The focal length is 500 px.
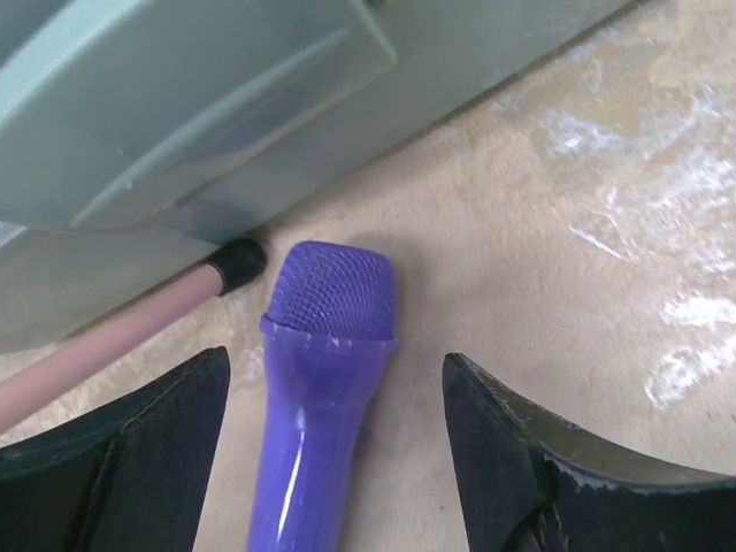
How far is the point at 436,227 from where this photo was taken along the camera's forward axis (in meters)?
0.197

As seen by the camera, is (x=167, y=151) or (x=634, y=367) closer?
(x=167, y=151)

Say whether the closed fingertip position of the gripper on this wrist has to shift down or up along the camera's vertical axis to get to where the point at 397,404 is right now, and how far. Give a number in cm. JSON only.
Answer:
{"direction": "down", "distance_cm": 2.6}

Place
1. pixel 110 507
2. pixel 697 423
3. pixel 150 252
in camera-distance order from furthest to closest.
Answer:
pixel 150 252, pixel 697 423, pixel 110 507

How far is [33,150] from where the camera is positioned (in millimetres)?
91

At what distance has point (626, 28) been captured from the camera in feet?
0.578

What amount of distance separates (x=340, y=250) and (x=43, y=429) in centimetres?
22.1

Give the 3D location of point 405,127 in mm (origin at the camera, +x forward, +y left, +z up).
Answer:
(180, -13, 54)

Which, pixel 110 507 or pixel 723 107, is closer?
pixel 110 507

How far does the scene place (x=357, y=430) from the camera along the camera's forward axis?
0.180 metres

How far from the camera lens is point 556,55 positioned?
184mm

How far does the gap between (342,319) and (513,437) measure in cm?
8.5

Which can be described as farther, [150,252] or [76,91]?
[150,252]

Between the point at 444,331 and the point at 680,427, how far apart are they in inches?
3.29

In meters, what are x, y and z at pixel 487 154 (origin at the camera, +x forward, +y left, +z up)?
(0.191, -0.046, 0.047)

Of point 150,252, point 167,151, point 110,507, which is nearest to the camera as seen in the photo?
point 110,507

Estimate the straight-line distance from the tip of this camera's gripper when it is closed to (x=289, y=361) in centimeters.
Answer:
2.3

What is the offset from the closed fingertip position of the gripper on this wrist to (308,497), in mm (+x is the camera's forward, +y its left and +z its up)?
(26, 11, -53)

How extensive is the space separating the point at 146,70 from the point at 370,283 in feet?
0.321

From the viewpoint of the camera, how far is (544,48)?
173mm

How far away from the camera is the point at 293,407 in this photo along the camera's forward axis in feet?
0.555

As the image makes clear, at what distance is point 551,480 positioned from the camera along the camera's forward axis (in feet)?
0.220

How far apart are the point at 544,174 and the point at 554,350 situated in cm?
6.4

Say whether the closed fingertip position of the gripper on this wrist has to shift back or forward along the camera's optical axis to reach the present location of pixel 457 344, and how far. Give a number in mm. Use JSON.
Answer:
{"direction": "forward", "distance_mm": 43}

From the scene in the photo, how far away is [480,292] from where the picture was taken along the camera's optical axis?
0.189m

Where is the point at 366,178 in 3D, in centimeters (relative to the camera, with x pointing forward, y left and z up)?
(20.9, 0.1, 4.1)

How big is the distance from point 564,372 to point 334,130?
0.376 feet
